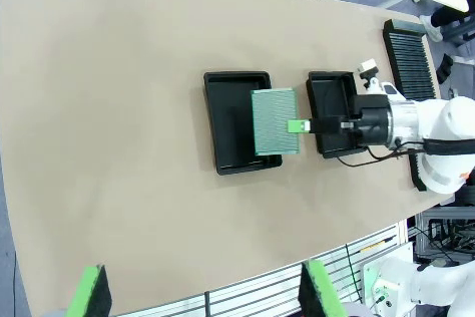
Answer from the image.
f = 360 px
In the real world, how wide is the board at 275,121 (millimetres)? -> For the board at 275,121, the width is 65 mm.
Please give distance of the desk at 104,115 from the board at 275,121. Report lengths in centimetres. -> The straight-line distance between the desk at 104,115 and the board at 275,121 is 29.9 cm.
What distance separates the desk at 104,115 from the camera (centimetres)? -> The camera is separated from the desk at 104,115 by 59.8 cm.
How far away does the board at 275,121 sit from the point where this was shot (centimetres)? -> The board at 275,121 appears at a camera distance of 63.7 cm.
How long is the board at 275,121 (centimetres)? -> Taking its longest dimension, the board at 275,121 measures about 11.7 cm.
